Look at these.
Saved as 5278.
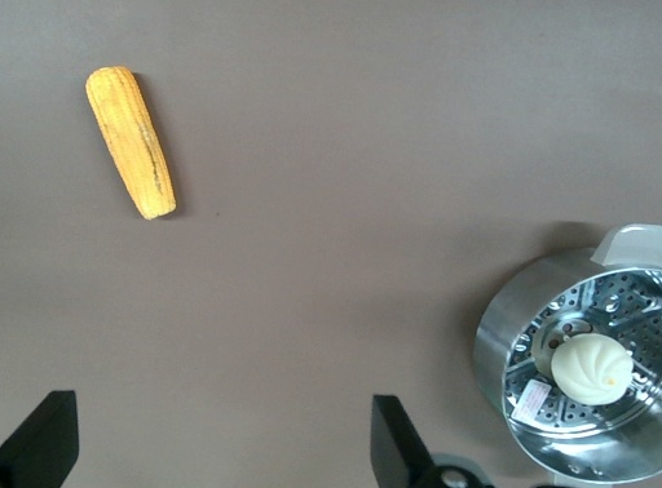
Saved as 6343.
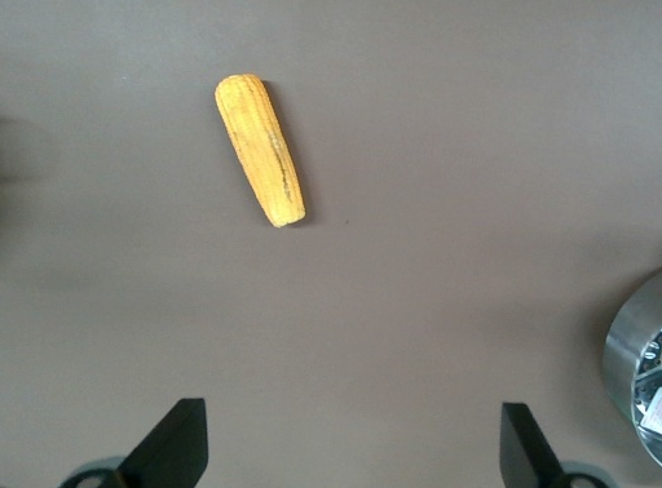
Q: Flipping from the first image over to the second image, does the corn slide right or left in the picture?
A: right
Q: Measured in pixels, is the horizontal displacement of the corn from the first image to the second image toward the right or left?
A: right
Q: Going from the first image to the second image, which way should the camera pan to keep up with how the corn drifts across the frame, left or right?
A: right
